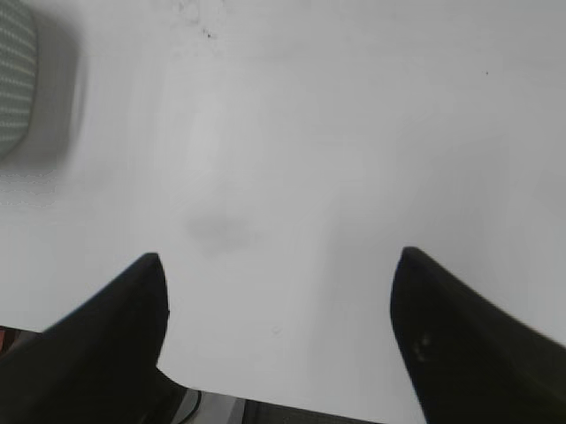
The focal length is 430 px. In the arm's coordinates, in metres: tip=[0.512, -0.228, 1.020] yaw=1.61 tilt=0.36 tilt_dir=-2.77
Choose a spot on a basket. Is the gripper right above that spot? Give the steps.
Basket: at (14, 79)
Where the gripper would land: (310, 201)
Offset right in the image ≈ -0.223 m
Offset up in the image ≈ 0.095 m
Image right, in the arm's axes = (cos(yaw), sin(yaw)) = (cos(1.61), sin(1.61)) = (-0.039, 0.999)
Image up, in the arm's axes = (-sin(yaw), cos(yaw)) = (-0.999, -0.039)
Move = offset right × image right + offset up × image up = -0.223 × (-0.039, 0.999) + 0.095 × (-0.999, -0.039) = (-0.086, -0.226) m
Target = tip + move = (0.512, -0.228) + (-0.086, -0.226) = (0.426, -0.454) m
Length of the move = √((-0.086)² + (-0.226)²) = 0.242 m
Lined up (within 0.02 m)? 0.242 ≥ 0.02, so no
